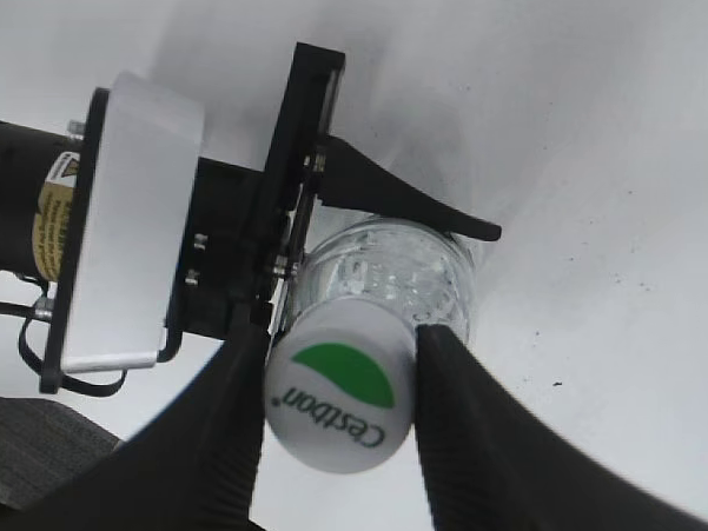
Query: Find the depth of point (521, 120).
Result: It's about 25.9cm away.
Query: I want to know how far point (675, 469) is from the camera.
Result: Estimated at 28.1cm.
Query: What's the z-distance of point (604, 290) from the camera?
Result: Estimated at 26.9cm.
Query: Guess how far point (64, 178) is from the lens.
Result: The depth is 20.0cm.
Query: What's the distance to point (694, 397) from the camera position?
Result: Estimated at 27.2cm.
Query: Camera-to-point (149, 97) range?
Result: 13.3cm.
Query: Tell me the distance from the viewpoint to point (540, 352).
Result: About 28.2cm.
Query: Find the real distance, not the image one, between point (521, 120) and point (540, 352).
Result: Around 11.0cm, point to point.
